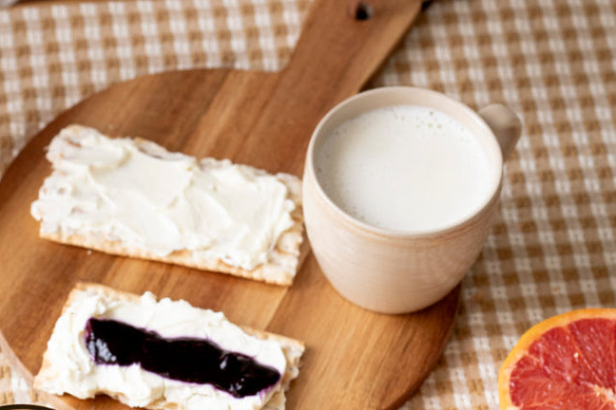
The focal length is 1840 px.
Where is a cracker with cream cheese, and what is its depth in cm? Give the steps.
Pixel: (170, 207)
Endpoints: (47, 178), (303, 235)
Apparent span = sqrt((303 - 47)^2 + (235 - 178)^2) = 262 px
Real span ≈ 11.7 cm
Depth = focal length * real span / apparent span = 1840 * 11.7 / 262 = 82.2 cm
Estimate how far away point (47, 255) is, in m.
0.817
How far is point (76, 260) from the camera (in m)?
0.816
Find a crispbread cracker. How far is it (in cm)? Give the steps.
Pixel: (137, 248)
Endpoints: (39, 192), (303, 246)
Apparent span = sqrt((303 - 39)^2 + (246 - 192)^2) = 269 px
Real span ≈ 11.9 cm
Depth = focal length * real span / apparent span = 1840 * 11.9 / 269 = 81.4 cm
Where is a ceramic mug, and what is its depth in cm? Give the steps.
Pixel: (405, 193)
Endpoints: (348, 298), (451, 98)
Apparent span = sqrt((451 - 348)^2 + (298 - 98)^2) = 225 px
Real span ≈ 9.5 cm
Depth = focal length * real span / apparent span = 1840 * 9.5 / 225 = 77.7 cm
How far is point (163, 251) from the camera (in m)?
0.808
